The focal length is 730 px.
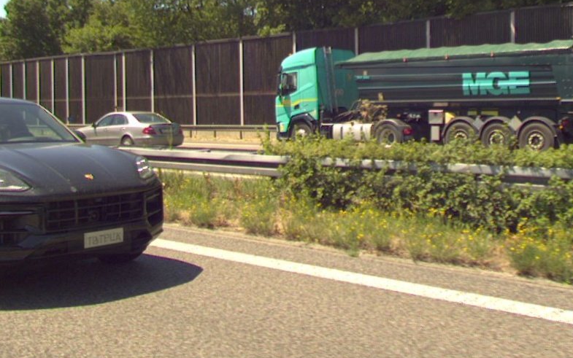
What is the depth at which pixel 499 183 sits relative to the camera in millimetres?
8027

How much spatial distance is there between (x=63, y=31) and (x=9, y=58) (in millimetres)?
6941

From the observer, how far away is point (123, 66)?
47.0 metres

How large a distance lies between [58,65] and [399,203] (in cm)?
4608

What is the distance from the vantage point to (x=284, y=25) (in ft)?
127

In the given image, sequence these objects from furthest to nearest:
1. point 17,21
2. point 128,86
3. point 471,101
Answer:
1. point 17,21
2. point 128,86
3. point 471,101

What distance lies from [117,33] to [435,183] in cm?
4588

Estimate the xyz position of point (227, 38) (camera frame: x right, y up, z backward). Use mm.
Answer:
(-3649, 8376, -44150)

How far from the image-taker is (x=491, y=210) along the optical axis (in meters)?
7.99

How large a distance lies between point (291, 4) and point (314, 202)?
2873 cm

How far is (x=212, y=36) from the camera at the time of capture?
4238 cm

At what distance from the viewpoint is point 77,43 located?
5050 cm

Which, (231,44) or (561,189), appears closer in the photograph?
(561,189)

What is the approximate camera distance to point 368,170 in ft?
30.1

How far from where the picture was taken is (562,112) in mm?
20095

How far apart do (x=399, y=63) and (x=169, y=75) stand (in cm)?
2347

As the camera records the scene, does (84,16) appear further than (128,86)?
Yes

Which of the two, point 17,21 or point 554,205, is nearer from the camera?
point 554,205

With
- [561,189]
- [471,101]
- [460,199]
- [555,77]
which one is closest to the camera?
[561,189]

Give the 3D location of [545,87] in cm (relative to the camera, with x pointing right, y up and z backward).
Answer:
(723, 249, -2003)

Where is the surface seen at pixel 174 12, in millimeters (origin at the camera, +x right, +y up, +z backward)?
(-6812, 9884, -43778)

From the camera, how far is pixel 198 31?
42.3m

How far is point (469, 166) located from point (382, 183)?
48.3 inches
